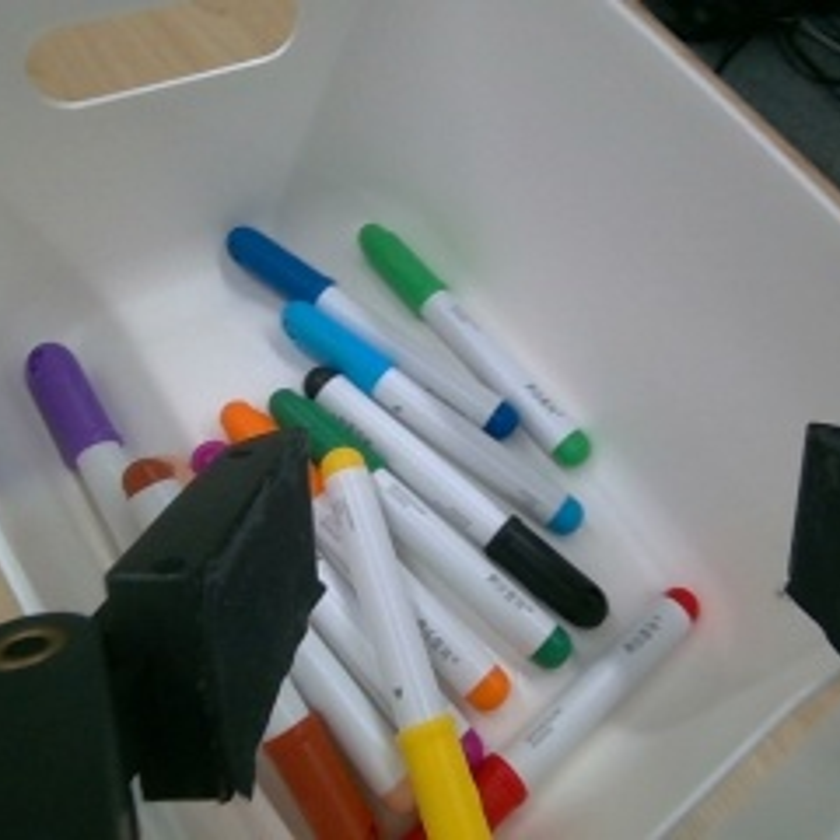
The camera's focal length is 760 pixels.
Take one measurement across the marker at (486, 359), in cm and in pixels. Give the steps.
Real size ≈ 13.4 cm
Endpoints: (362, 228), (582, 459)
Apparent size = √((582 - 362)² + (459 - 228)²) = 319 px
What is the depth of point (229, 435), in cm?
26.9
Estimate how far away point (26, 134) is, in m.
0.22
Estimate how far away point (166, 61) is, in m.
0.36
